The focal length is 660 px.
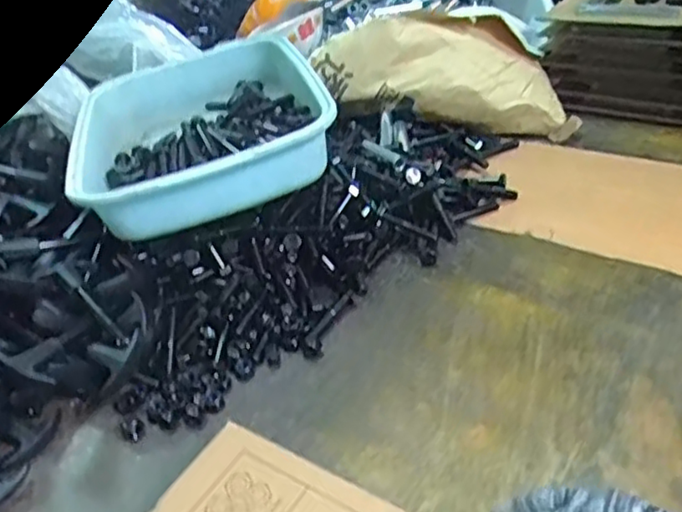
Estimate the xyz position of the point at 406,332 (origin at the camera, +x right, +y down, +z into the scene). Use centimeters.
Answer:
(5.5, 6.4, 55.1)

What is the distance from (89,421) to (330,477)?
0.227 m

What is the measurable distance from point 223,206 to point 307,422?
7.68 inches

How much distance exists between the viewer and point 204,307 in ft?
1.841

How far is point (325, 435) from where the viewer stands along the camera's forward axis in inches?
18.83

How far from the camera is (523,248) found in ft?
2.023

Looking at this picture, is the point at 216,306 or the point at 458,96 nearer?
the point at 216,306

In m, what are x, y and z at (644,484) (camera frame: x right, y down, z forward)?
(0.187, 0.141, 0.407)

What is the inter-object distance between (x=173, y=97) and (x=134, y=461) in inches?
18.03

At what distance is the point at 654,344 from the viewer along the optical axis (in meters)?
0.493

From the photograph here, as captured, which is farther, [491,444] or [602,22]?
[602,22]

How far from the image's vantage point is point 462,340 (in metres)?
0.530

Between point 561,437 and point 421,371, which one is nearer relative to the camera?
point 561,437

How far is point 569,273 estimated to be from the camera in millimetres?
575

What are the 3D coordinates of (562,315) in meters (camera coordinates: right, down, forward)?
(0.180, 0.049, 0.539)

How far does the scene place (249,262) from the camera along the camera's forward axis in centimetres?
60.3

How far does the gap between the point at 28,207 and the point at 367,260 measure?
379 mm

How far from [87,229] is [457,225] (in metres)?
0.360

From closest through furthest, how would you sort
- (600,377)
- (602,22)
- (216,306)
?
(600,377), (216,306), (602,22)

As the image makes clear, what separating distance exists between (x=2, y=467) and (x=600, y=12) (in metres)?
0.735

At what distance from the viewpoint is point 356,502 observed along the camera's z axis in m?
0.394

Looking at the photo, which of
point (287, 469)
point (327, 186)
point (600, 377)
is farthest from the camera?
point (327, 186)

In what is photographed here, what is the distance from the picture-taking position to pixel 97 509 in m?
0.463
